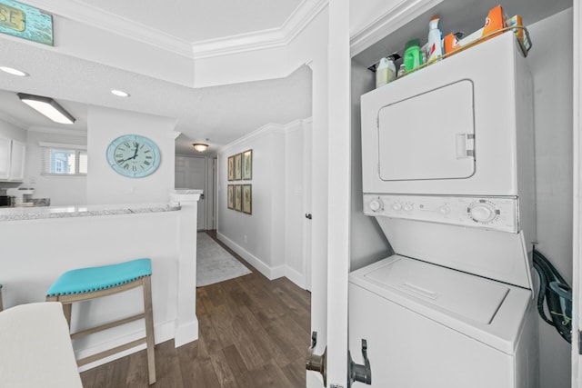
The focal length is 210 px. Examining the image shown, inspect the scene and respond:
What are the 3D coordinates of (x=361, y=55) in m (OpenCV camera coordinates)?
(0.37, -0.72, 1.11)

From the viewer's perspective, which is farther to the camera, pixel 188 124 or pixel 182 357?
pixel 188 124

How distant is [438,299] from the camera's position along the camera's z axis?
0.79 metres

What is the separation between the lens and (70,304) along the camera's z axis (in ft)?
4.61

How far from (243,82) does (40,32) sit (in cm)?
119

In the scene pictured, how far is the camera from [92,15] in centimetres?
137

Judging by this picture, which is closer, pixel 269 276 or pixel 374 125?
pixel 374 125

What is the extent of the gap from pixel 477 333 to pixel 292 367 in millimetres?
1457

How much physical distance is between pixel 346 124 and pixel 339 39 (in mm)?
190

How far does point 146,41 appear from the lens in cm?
154

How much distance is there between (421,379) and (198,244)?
485cm

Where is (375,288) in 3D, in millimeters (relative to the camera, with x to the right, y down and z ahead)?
(357, 401, 905)

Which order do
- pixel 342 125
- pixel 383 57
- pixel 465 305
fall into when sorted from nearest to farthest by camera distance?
pixel 342 125 → pixel 465 305 → pixel 383 57

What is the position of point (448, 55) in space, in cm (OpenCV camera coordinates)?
(59, -52, 80)

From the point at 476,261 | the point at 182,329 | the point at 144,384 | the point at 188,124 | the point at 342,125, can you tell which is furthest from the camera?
the point at 188,124

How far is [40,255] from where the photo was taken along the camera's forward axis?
1.48 metres

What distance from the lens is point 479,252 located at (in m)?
0.90

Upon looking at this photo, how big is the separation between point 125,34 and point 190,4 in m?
0.56

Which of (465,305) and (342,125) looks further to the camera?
(465,305)

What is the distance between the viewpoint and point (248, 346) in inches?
71.9

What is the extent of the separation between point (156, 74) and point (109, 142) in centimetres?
157

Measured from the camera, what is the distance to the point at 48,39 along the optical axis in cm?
129

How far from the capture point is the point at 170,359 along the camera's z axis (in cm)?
169
